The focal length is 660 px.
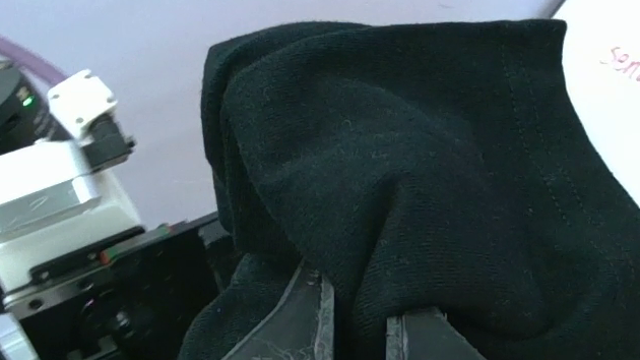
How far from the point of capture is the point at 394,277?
0.355ft

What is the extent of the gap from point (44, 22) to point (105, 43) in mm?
57

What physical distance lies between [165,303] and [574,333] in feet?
0.710

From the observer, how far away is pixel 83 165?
25.4 cm

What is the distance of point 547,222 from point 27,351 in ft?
0.748

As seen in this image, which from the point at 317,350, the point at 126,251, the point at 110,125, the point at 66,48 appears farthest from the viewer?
the point at 66,48

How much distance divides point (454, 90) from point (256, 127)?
0.041m

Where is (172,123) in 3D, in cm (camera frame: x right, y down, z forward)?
(-16.1, -6.1, 74.2)

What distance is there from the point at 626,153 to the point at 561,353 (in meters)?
0.646

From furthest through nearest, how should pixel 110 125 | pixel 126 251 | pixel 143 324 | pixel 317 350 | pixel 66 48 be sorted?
pixel 66 48, pixel 143 324, pixel 126 251, pixel 110 125, pixel 317 350

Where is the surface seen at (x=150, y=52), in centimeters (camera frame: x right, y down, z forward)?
(-17.0, -12.9, 68.6)

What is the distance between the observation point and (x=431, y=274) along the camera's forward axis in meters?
0.109

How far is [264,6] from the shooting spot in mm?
699

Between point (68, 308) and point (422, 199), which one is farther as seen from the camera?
point (68, 308)

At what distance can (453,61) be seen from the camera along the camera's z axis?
0.134m

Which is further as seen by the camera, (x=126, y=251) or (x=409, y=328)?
(x=126, y=251)

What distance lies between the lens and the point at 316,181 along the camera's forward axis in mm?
117

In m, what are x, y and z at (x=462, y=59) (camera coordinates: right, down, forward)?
(0.030, -0.025, 0.134)

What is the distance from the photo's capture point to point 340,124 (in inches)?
4.90

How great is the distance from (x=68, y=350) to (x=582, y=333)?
24.0 cm

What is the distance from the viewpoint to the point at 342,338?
0.106 metres

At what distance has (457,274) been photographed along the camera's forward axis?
111 millimetres
